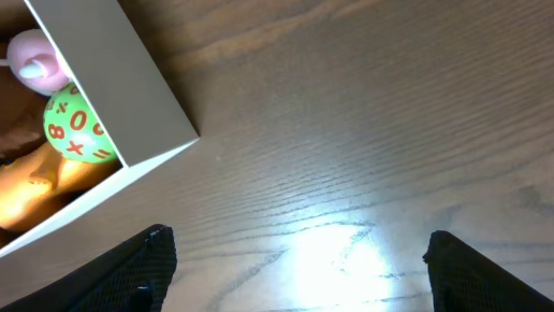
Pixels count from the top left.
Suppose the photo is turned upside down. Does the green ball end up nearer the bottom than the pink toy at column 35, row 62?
No
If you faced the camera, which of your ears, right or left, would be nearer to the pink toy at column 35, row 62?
Right
